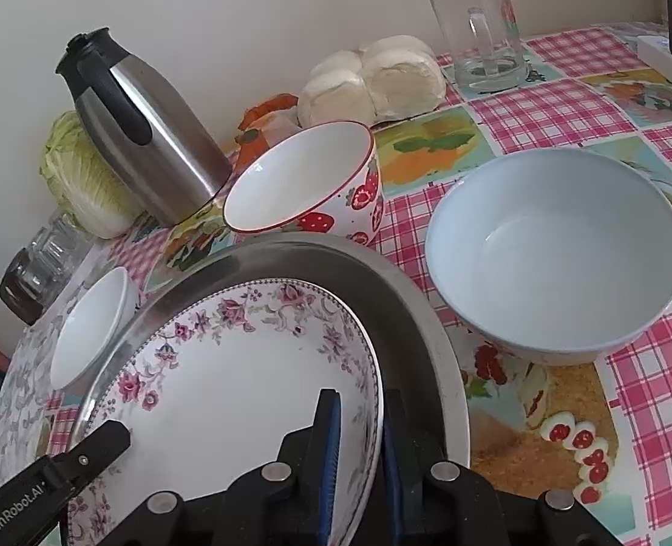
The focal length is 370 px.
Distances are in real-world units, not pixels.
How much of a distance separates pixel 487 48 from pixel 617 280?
26.1cm

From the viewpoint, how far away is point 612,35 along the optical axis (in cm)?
30.6

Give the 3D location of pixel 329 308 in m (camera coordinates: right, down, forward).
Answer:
(-0.003, 0.015, 0.153)

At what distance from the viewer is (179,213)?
427 millimetres

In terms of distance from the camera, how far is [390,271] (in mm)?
148

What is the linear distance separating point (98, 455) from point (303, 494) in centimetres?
13.6

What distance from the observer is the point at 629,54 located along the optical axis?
27.6 centimetres

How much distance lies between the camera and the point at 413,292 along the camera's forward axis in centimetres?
13.6

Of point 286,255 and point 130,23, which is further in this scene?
point 130,23

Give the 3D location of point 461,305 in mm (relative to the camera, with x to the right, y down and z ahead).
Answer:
(47, 12, 134)

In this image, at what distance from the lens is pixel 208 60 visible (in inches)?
18.60

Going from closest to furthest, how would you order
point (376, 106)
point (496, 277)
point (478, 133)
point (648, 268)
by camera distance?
point (648, 268), point (496, 277), point (478, 133), point (376, 106)

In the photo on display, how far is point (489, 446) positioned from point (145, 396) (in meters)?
0.187

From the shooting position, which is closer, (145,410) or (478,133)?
(145,410)

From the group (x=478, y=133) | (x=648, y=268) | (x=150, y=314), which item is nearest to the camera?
(x=648, y=268)

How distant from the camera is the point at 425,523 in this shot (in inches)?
2.43

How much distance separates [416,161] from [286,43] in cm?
33.0

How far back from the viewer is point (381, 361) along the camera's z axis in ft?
0.423

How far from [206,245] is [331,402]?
0.286m

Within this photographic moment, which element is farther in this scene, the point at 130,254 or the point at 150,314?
the point at 130,254

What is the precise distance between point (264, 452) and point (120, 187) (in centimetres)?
46.4

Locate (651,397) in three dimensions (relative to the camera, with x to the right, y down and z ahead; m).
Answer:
(0.136, 0.051, 0.112)

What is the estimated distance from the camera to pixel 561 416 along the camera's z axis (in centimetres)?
13.0
